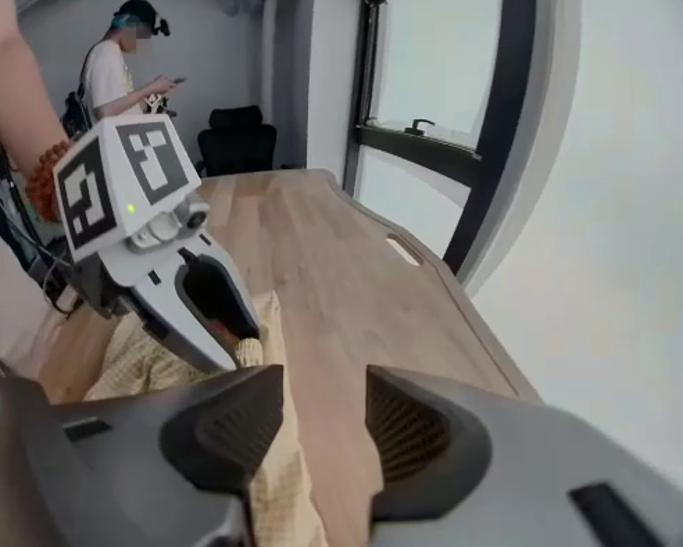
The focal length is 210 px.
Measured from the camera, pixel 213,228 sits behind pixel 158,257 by thirty-two centimetres.
